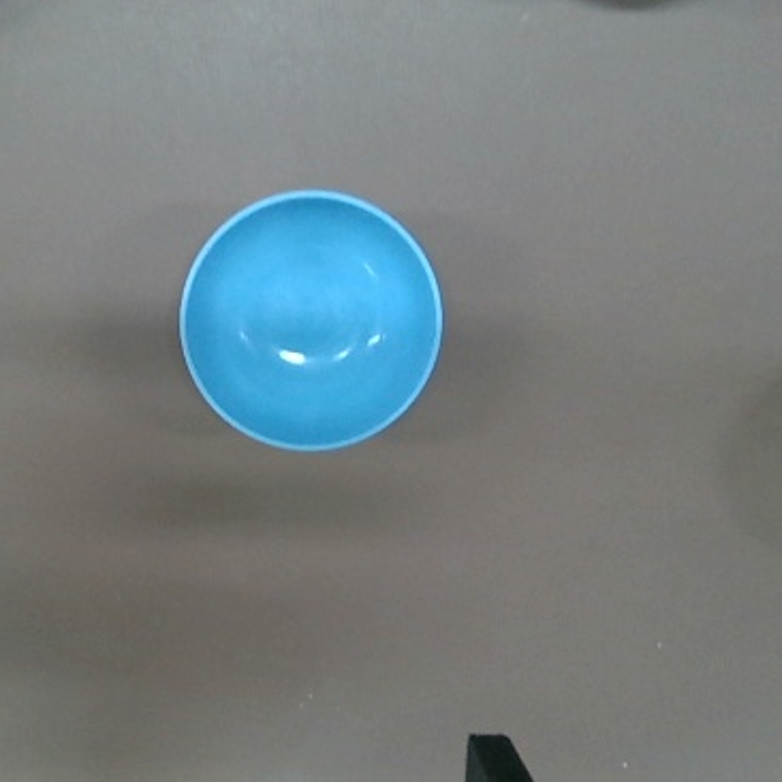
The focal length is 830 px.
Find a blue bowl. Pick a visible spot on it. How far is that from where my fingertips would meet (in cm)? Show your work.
Where the fingertips would meet: at (226, 751), depth ≈ 16.4 cm
Blue bowl: at (310, 302), depth ≈ 45.9 cm
Ahead = object depth - fingertip depth = 45.9 - 16.4 = 29.5 cm
Right of the fingertips ≈ 2.8 cm
Down from the fingertips ≈ -13.8 cm
Straight-line distance = sqrt(ahead^2 + right^2 + down^2) = sqrt(29.5^2 + 2.8^2 + (-13.8)^2) = 32.7 cm
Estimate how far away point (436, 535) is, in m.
0.520
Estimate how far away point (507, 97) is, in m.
0.435
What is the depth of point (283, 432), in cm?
46.4
